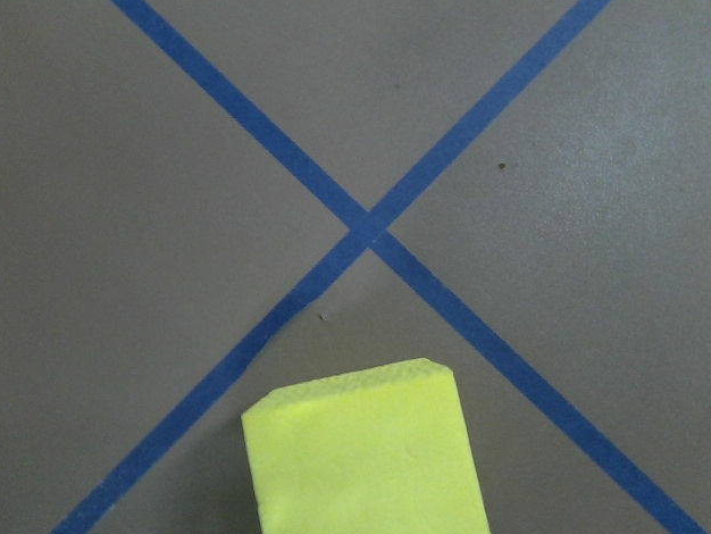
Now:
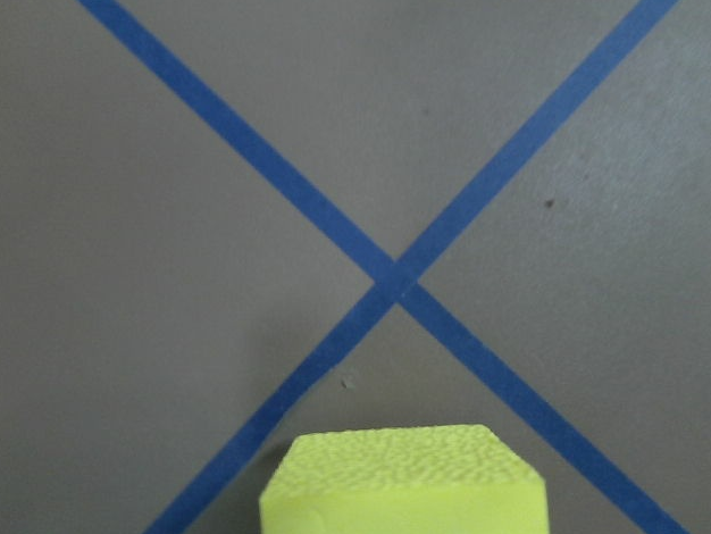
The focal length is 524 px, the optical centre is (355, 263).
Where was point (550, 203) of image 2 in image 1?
[502, 166]
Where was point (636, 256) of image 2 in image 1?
[575, 211]
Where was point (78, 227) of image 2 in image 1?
[92, 177]
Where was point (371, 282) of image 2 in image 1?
[347, 229]
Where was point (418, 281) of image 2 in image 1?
[387, 229]
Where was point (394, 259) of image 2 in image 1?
[367, 210]
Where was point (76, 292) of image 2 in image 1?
[87, 233]
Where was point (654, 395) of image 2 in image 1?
[590, 331]
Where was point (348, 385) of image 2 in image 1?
[324, 318]
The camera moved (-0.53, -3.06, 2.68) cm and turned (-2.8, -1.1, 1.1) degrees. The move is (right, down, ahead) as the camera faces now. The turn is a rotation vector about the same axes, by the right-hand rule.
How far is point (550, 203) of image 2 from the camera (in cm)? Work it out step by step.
Match in image 1: (502, 166)
Lens distortion: small
With the camera's turn undone = (502, 166) rotated by (2.8, 1.1, -1.1) degrees = (512, 136)
Disparity in y = 136 - 203 = -67 px
Pixels from centre = 136 - 263 = -127 px
Depth = (focal length * move down - pixels from centre * move ahead) / disparity = (524 * (-3.06) - (-127) * 2.68) / (-67) = (-1603.44 - (-340.36)) / (-67) = -1263.08 / (-67) = 18.9 cm
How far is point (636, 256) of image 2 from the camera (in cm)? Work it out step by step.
Match in image 1: (575, 211)
Lens distortion: small
With the camera's turn undone = (575, 211) rotated by (2.8, 1.1, -1.1) degrees = (587, 180)
Disparity in y = 180 - 256 = -76 px
Pixels from centre = 180 - 263 = -83 px
Depth = (focal length * move down - pixels from centre * move ahead) / disparity = (524 * (-3.06) - (-83) * 2.68) / (-76) = (-1603.44 - (-222.44)) / (-76) = -1381 / (-76) = 18.2 cm
